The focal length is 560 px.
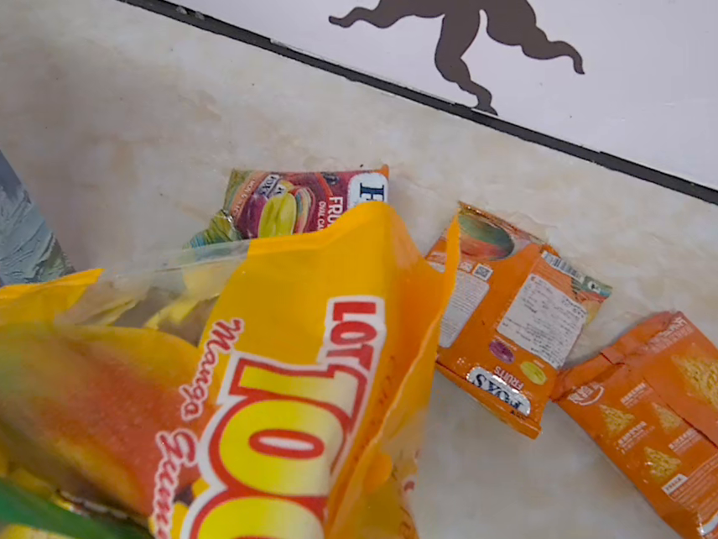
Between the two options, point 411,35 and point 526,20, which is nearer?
point 526,20

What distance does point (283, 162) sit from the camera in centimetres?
52.0

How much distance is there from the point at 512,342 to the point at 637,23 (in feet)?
0.975

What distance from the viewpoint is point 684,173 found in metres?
0.574

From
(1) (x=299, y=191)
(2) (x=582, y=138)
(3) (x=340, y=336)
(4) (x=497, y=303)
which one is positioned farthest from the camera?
(2) (x=582, y=138)

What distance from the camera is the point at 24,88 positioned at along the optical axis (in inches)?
21.75

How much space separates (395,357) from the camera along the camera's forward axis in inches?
4.52

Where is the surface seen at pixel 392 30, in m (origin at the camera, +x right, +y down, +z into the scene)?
(0.030, -0.226, 0.594)

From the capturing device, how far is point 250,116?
1.812 feet

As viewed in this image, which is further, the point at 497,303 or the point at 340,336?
the point at 497,303

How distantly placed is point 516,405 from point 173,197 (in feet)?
1.058

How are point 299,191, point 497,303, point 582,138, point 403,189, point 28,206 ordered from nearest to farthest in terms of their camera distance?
point 28,206 < point 497,303 < point 299,191 < point 403,189 < point 582,138

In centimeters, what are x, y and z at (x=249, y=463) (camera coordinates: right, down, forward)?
(-1.9, 3.1, 9.3)

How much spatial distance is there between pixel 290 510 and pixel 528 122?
56.8cm

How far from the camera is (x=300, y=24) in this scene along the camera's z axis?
628mm

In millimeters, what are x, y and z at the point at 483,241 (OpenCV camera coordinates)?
(94, -19, 452)

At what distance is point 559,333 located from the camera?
0.404 meters

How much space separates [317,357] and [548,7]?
0.511 m

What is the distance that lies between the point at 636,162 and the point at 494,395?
1.052ft

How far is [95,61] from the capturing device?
584 millimetres

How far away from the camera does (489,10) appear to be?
550 mm

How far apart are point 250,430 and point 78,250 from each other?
41.4 centimetres

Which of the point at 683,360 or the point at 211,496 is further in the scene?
the point at 683,360
